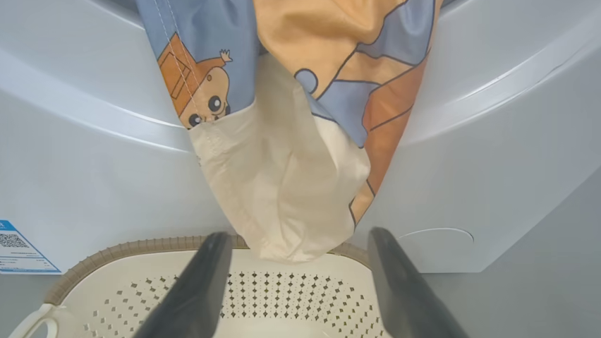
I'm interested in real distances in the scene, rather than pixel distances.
[request] how far away is the spot at (447,1) from the spot at (464,194)
Roughly is fine.
[reply] About 16 cm.
[request] Tell me the distance from the viewpoint to the spot at (447,1). Roughly is fine.
[reply] About 18 cm.
[request] Give me the range from the camera to the spot at (75,97). Roughly is fine.
[reply] About 21 cm.
[request] What's the z-distance of the spot at (29,231) from the camera? Roughly is fine.
[reply] About 30 cm.
